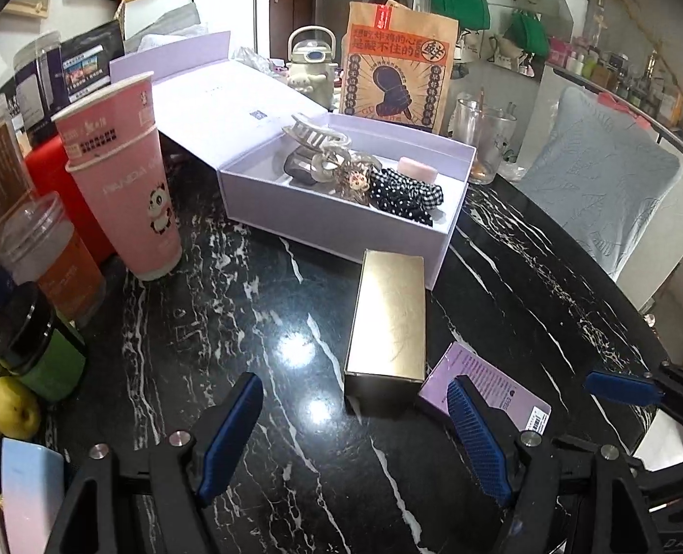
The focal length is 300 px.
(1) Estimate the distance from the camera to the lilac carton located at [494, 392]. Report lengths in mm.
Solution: I'd estimate 167 millimeters.
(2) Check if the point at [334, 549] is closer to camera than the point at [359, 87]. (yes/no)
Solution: yes
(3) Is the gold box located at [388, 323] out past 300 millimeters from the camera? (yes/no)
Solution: no
